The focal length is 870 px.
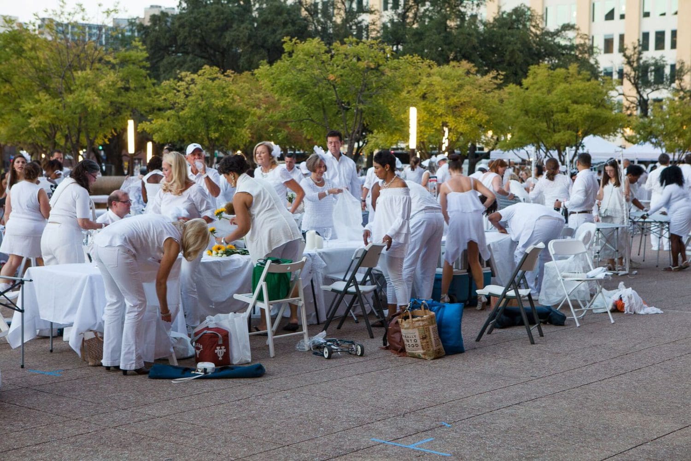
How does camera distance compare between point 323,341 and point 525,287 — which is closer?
point 323,341

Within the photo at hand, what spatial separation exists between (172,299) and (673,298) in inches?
278

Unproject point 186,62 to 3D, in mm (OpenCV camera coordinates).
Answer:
(-8545, -9003, 46781)

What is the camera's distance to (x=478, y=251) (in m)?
10.3

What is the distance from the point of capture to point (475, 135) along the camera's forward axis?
1486 inches

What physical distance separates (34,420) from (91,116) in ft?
82.3

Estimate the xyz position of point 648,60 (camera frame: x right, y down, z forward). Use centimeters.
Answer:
(2259, -1262, 6488)

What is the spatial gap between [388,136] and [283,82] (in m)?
11.7

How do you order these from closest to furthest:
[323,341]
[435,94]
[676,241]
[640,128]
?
[323,341] → [676,241] → [435,94] → [640,128]

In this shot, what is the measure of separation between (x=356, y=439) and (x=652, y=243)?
14.2m

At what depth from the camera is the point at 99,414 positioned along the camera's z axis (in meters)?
5.70

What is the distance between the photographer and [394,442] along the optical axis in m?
5.08

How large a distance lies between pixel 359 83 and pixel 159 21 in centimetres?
2680

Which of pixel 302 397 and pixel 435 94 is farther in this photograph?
pixel 435 94

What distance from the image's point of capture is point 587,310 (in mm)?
10250

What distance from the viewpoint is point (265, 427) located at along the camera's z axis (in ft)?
17.7

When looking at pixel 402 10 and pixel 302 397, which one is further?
pixel 402 10

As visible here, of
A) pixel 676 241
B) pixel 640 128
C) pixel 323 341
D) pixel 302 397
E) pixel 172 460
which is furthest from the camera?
pixel 640 128

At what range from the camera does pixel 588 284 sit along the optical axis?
11.0 m

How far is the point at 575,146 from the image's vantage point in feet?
125

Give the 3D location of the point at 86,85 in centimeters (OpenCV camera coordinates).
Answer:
(-847, -473, 2852)

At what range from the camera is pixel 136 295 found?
669 cm

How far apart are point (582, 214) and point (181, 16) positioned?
126ft
